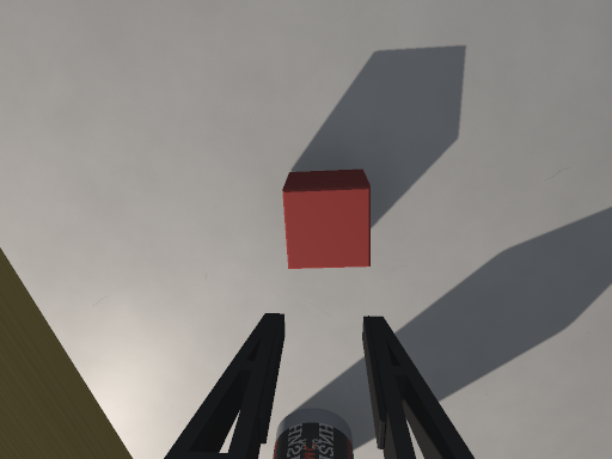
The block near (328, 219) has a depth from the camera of 0.22 metres.
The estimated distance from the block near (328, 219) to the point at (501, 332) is 0.17 metres.
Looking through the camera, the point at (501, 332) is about 0.29 metres away.
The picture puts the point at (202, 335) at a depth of 0.30 metres.
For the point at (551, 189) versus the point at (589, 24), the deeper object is the point at (551, 189).
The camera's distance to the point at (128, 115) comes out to 0.25 metres.
